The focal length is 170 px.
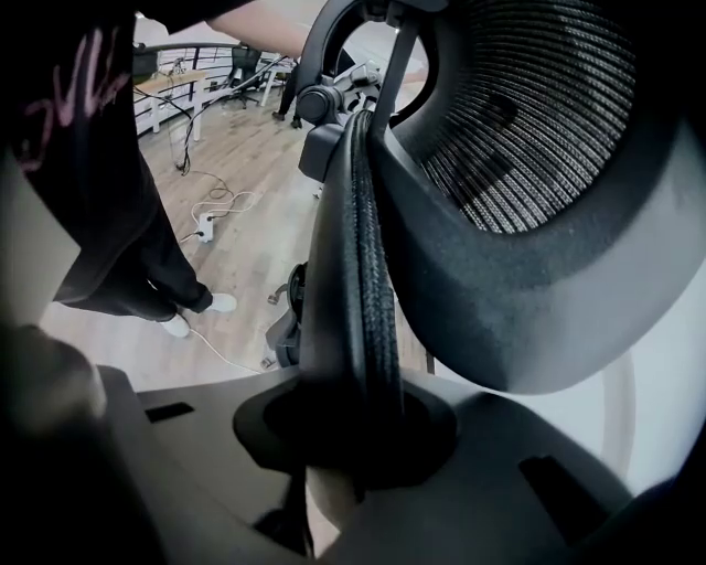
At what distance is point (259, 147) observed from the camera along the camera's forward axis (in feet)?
6.343

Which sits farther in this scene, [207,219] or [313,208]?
[313,208]

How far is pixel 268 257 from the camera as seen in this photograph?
54.28 inches

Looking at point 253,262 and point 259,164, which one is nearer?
point 253,262

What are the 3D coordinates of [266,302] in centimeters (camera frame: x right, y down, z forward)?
(-67.4, 17.7, 121.4)

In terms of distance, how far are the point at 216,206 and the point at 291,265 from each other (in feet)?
3.258

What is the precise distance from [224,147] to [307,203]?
61.99 inches

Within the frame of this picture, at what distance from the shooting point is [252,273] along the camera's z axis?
124.9 centimetres

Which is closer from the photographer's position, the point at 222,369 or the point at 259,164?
the point at 222,369

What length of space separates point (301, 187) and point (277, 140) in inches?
50.37

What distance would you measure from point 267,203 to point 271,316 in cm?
122.8

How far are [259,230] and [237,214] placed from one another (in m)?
0.292

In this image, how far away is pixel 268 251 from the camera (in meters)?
1.405

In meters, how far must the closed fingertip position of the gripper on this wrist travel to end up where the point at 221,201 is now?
2.000

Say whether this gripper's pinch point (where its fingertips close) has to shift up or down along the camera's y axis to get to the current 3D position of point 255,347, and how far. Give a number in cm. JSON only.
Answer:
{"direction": "down", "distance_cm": 42.4}

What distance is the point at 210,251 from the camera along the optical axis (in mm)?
1131

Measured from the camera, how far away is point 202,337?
35.09 inches

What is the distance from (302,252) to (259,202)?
0.766 metres

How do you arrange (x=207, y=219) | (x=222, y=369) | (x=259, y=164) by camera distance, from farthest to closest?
(x=259, y=164) > (x=207, y=219) > (x=222, y=369)

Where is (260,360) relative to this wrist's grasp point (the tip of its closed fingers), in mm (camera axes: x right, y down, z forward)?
(-641, 513, 921)

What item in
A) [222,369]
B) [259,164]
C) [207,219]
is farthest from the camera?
[259,164]

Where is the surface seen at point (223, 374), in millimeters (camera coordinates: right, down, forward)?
(-877, 641, 876)

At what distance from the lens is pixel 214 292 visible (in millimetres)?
1040

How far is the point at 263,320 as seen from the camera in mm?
1150

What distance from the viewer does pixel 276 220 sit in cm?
158.9

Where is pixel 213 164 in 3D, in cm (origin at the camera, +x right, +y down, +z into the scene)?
(-170.2, -141.1, 144.1)
